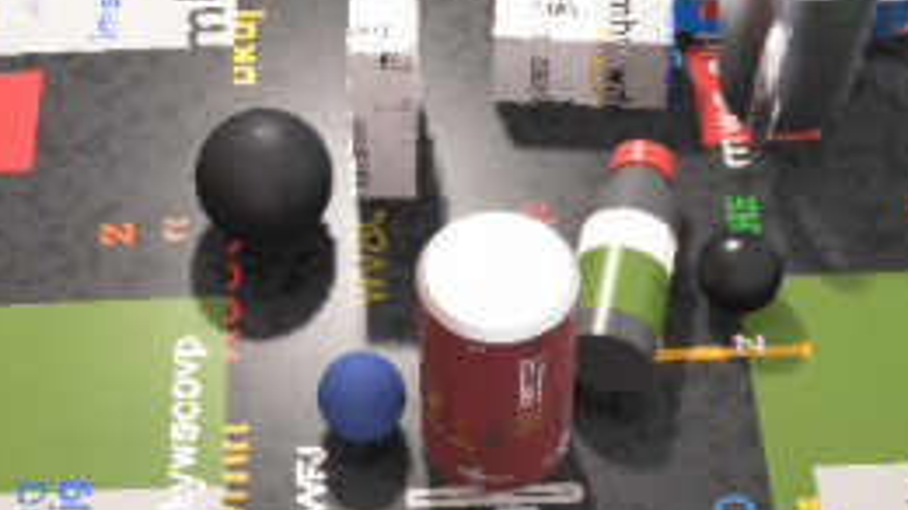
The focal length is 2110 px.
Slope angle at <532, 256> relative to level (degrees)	0 deg
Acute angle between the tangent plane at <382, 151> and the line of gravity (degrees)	0 deg
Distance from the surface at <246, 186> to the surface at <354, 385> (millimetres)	112 mm
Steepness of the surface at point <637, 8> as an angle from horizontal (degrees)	0 deg
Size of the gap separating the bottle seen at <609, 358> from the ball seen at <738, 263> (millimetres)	10 mm
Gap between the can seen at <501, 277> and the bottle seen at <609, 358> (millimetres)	6 mm
